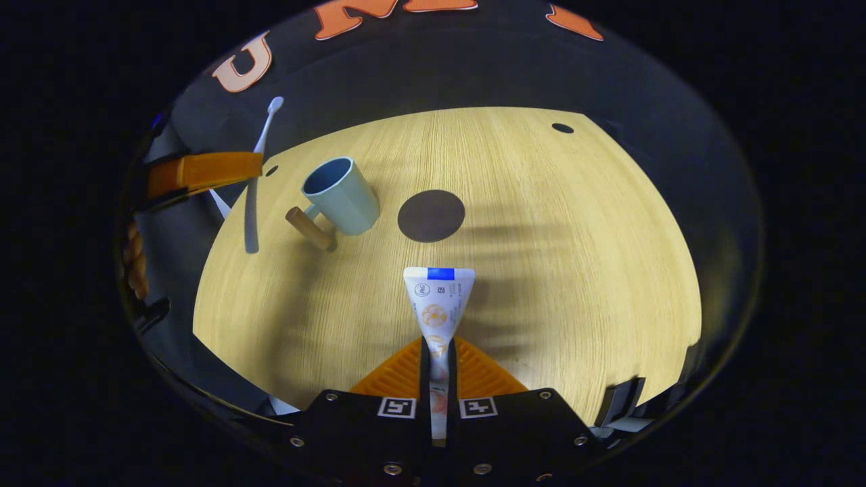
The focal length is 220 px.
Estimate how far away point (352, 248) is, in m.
0.272
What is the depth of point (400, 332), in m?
0.206
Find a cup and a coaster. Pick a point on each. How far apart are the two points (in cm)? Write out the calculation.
Cup: at (340, 196), depth: about 21.8 cm
Coaster: at (431, 216), depth: about 27.4 cm
Offset across the image: about 10.1 cm
Depth offset = 27.4 - 21.8 = 5.6 cm
Distance = sqrt(offset across the image^2 + depth offset^2) = sqrt(10.1^2 + 5.6^2) = 11.5 cm
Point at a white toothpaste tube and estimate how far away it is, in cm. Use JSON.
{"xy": [436, 301], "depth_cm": 13.3}
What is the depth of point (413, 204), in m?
0.290
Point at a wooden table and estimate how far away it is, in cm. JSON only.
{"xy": [541, 257], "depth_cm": 21.8}
